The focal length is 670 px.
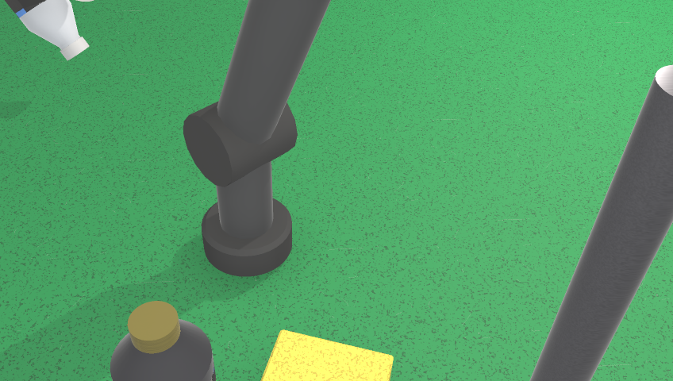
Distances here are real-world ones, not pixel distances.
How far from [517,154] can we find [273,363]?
0.403m

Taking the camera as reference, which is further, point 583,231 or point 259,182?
point 583,231

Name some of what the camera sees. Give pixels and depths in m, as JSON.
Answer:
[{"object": "bottle", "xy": [55, 25], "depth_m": 0.734}]

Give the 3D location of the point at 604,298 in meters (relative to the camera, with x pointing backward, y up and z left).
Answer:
(-0.291, -0.047, -0.116)

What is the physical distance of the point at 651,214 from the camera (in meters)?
0.257

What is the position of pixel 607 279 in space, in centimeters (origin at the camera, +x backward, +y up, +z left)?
(-28.4, -3.8, -11.5)

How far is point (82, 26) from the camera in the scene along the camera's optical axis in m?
0.941

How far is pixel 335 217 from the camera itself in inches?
26.47

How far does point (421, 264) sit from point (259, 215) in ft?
0.525

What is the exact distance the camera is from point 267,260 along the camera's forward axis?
23.58 inches

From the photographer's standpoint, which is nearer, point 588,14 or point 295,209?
point 295,209

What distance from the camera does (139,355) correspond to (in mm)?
410

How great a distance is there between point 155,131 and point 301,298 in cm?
29.6

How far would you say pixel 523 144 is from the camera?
77.4 cm

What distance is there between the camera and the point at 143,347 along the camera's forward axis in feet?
1.322

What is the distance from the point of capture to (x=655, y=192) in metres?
0.250

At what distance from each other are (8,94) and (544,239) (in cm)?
64.1

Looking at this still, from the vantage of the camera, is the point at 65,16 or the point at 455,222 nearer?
the point at 455,222
